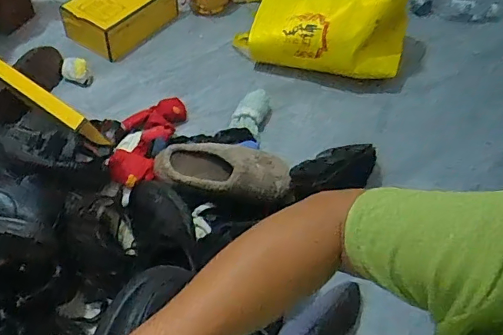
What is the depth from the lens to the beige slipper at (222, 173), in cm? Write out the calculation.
Opposite edges: (154, 160), (290, 181)
Actual size parallel to the image plane ≈ 26.9 cm
Apparent size = √((290 - 154)² + (181 - 160)²) = 138 px
Focal length ≈ 470 px
Depth = focal length × actual size / apparent size = 470 × 26.9 / 138 = 91.6 cm
